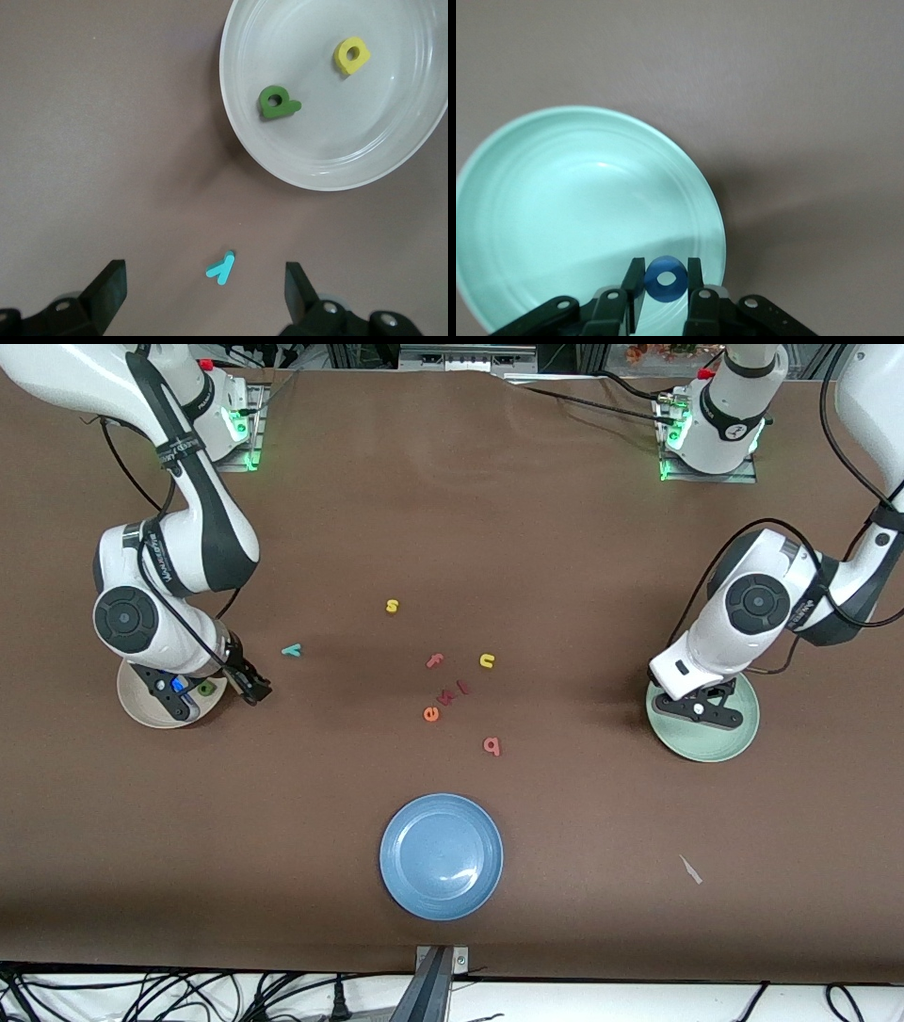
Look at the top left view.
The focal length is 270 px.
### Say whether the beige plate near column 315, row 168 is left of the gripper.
No

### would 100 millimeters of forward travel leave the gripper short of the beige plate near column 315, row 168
No

